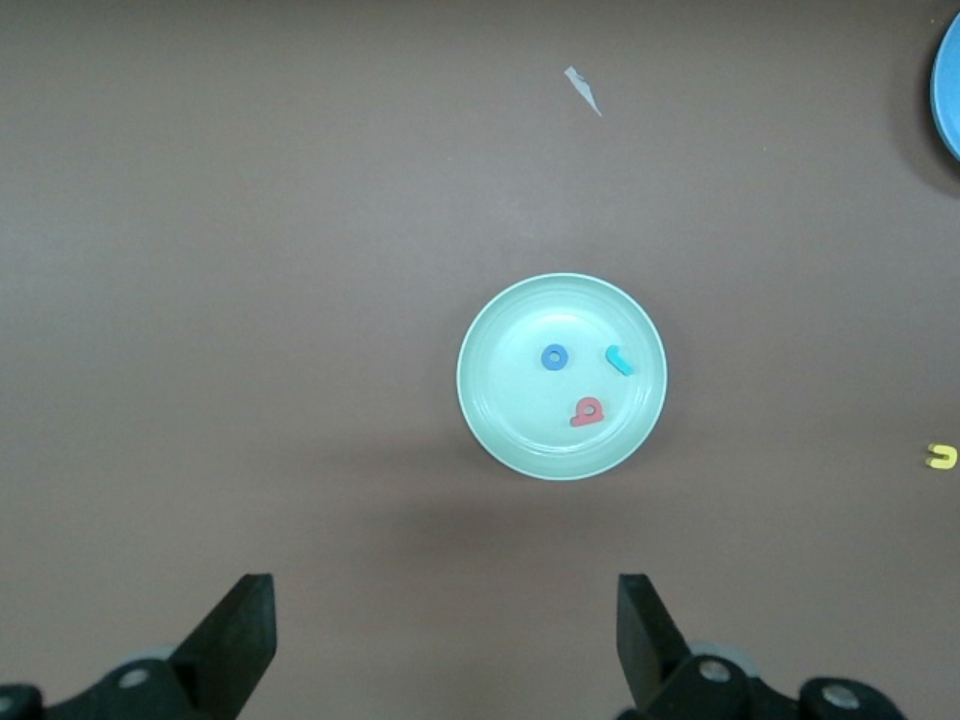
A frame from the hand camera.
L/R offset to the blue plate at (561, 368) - 3.3 in to the right.
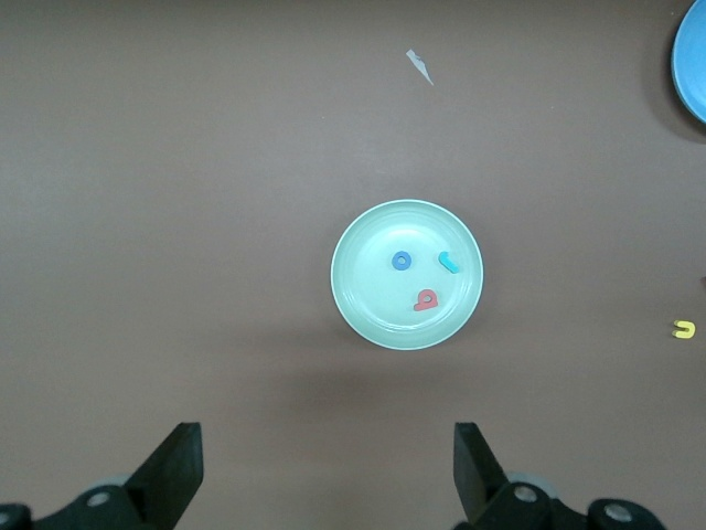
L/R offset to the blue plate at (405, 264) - 2.9 in to the right.
